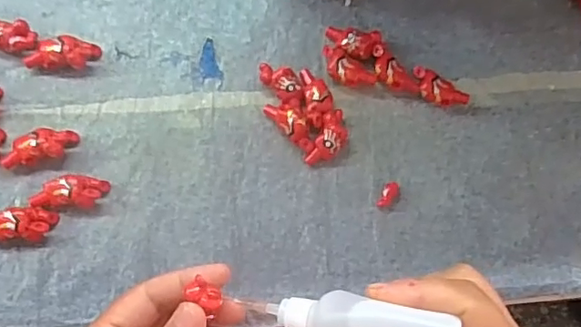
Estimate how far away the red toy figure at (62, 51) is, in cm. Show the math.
Endpoints: (23, 58), (102, 53)
True size ≈ 4.8 cm
Size in pixels = √((102 − 23)² + (58 − 53)²) = 79 px
Focal length ≈ 560 px
Depth = focal length × true size / size in pixels = 560 × 4.8 / 79 = 34.0 cm
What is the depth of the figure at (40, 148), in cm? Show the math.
Endpoints: (0, 162), (80, 140)
True size ≈ 4.9 cm
Size in pixels = √((80 − 0)² + (162 − 140)²) = 83 px
Depth = focal length × true size / size in pixels = 560 × 4.9 / 83 = 33.1 cm
